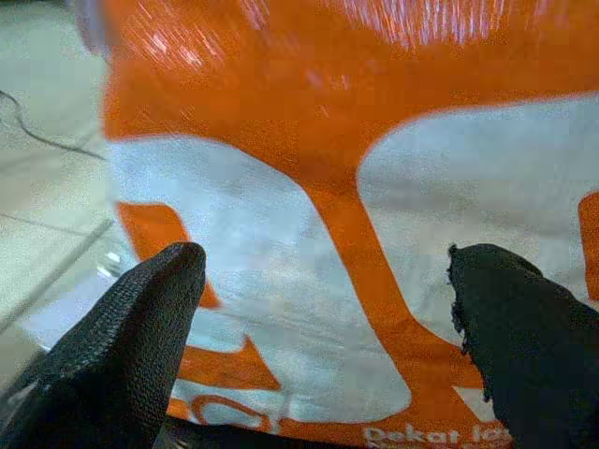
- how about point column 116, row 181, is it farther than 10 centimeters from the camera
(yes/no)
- Yes.
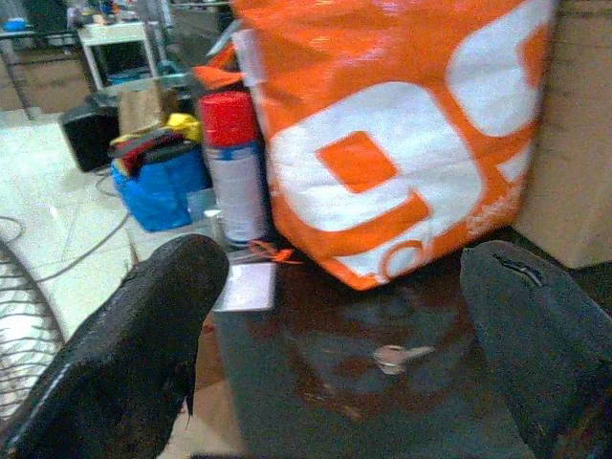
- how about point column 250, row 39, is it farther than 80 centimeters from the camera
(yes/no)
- No.
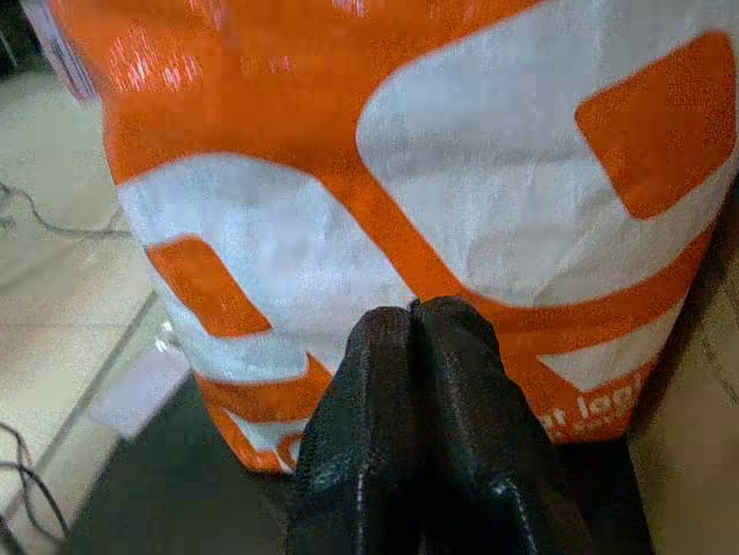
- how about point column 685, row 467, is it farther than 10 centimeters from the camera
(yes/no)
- Yes.
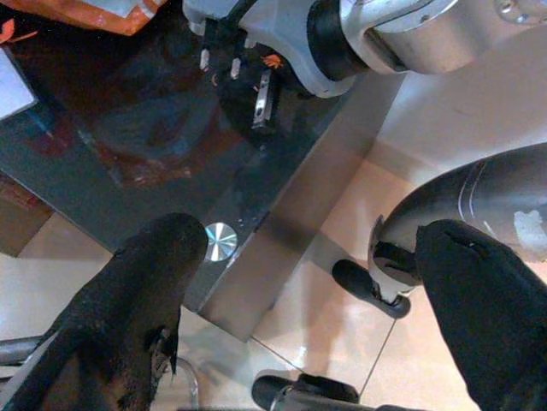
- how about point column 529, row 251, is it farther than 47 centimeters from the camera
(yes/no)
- No.
